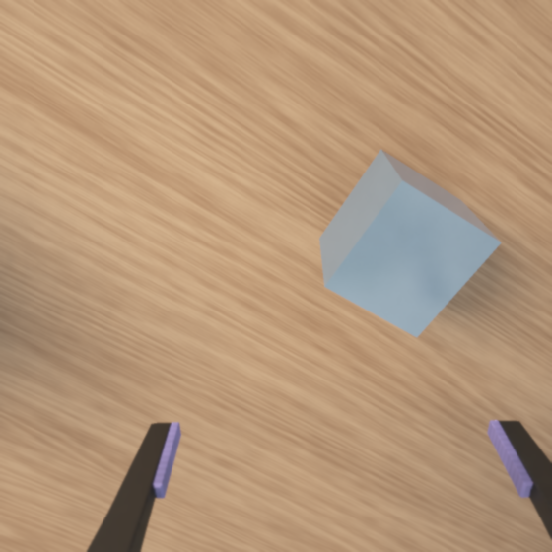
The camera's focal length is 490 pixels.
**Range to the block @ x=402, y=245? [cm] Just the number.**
13.0

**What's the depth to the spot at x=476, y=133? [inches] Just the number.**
5.9

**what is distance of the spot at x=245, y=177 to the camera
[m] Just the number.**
0.159

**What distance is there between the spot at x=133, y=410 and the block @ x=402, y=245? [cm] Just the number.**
13.8

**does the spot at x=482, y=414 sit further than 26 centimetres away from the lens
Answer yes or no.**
No

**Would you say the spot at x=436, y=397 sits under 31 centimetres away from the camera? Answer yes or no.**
Yes

